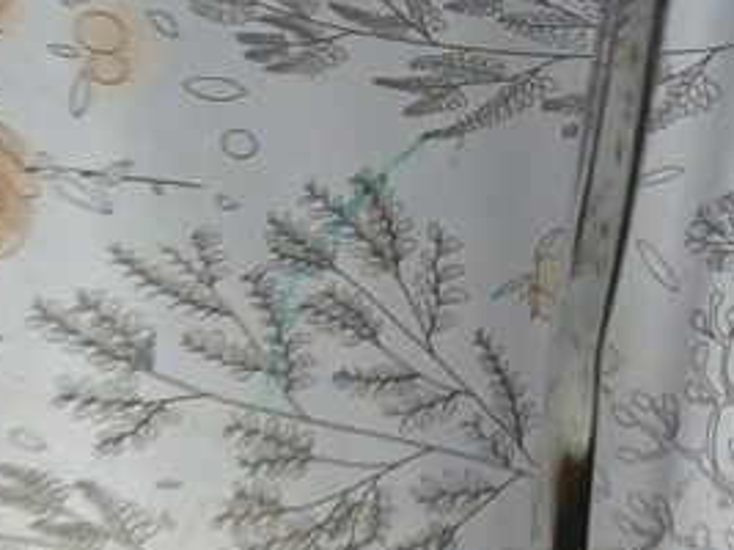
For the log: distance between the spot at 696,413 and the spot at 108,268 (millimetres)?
roughly 127 millimetres
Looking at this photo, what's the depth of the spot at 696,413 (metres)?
roughly 0.254 metres
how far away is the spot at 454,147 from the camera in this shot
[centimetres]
roughly 24.7 centimetres
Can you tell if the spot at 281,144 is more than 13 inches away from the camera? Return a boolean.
false
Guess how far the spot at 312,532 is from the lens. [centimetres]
roughly 25.8 centimetres
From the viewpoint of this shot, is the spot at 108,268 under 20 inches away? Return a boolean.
true
